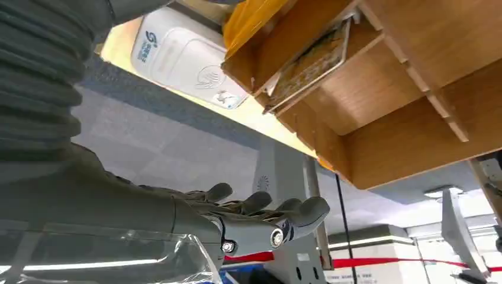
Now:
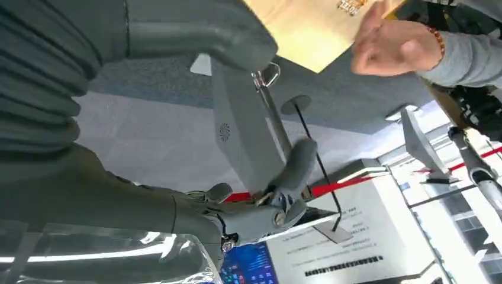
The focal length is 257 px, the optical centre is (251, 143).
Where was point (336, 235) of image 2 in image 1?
out of view
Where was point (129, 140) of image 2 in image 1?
[171, 156]
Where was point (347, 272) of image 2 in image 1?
out of view
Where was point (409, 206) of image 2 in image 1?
out of view
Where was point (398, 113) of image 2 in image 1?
[440, 192]
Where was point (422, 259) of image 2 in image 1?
out of view
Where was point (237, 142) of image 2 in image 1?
[273, 199]
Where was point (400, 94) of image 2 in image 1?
[446, 176]
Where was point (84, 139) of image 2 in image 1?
[133, 147]
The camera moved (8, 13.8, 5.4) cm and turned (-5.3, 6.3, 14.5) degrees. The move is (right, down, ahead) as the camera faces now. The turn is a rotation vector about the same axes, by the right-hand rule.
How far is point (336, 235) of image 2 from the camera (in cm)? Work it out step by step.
Match in image 1: out of view, so can't triangulate
Estimated depth: about 189.3 cm
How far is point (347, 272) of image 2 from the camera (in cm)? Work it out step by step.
Match in image 1: out of view, so can't triangulate
Estimated depth: about 471.6 cm
